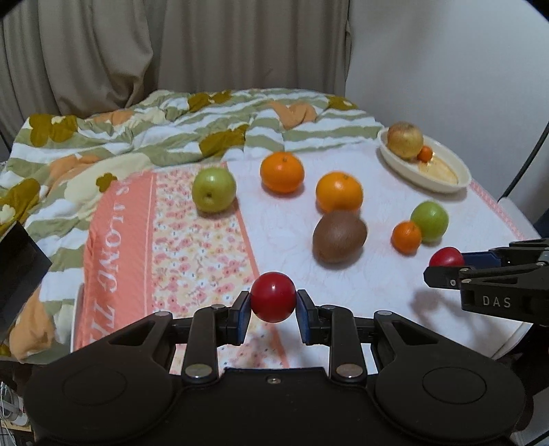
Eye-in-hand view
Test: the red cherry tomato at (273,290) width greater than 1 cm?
yes
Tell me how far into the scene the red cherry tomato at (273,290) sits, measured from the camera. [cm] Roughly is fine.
14 cm
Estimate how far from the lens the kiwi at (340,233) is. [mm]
246 mm
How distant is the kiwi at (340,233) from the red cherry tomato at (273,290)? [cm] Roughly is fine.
13 cm
